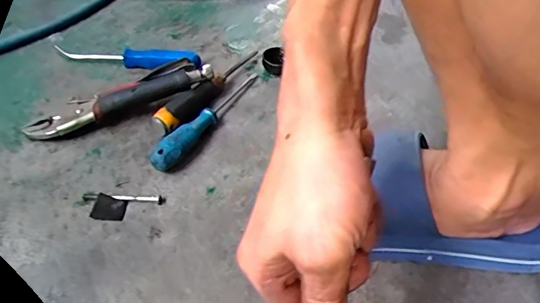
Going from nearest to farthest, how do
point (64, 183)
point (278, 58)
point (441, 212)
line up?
point (441, 212)
point (64, 183)
point (278, 58)

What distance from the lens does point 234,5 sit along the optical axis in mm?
726

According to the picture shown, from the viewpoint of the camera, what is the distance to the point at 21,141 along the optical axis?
1.575 ft

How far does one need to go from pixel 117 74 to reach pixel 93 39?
99 mm

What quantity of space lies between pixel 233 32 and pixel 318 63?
44.9cm

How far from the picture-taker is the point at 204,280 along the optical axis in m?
0.381

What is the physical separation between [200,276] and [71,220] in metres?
0.136

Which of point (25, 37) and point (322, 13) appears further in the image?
point (25, 37)

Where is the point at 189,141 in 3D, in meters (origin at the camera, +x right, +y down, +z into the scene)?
(-0.085, -0.011, 0.468)

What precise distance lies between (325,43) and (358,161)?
0.069 metres

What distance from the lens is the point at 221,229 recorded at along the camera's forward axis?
1.377ft

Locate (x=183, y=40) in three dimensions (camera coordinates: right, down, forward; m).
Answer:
(-0.125, -0.159, 0.636)

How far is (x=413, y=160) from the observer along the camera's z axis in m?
0.374

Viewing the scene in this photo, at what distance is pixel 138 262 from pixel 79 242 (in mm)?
59

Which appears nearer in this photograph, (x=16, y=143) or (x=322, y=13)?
(x=322, y=13)

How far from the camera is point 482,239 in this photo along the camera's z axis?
0.390 metres

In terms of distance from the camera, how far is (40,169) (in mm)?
453

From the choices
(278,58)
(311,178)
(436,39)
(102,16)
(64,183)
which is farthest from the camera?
(102,16)

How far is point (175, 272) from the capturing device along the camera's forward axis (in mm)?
384

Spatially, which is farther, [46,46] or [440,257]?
[46,46]

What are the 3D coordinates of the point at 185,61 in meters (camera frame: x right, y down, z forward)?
(-0.107, -0.114, 0.558)

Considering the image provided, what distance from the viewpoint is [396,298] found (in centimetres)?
37.1

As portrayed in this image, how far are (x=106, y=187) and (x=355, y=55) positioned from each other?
298 mm
